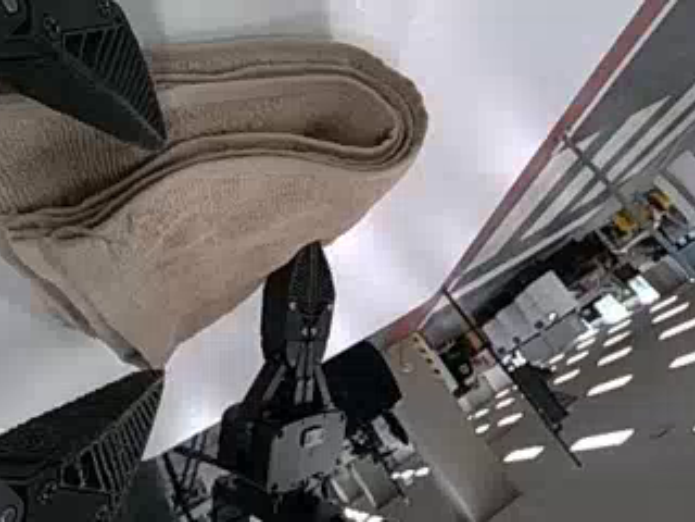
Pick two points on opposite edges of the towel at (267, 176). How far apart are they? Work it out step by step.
Real span ≈ 24.1 cm
Opposite edges: (0, 252), (424, 132)
Span in pixels = sqrt((424 - 0)^2 + (252 - 132)^2) = 441 px
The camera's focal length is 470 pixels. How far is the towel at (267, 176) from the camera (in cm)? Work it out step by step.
Depth = focal length * real span / span in pixels = 470 * 24.1 / 441 = 25.7 cm
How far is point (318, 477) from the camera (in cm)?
34.6
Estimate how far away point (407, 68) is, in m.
0.287
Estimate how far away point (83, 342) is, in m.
0.339
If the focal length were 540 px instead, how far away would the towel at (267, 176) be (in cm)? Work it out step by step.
Depth = focal length * real span / span in pixels = 540 * 24.1 / 441 = 29.5 cm
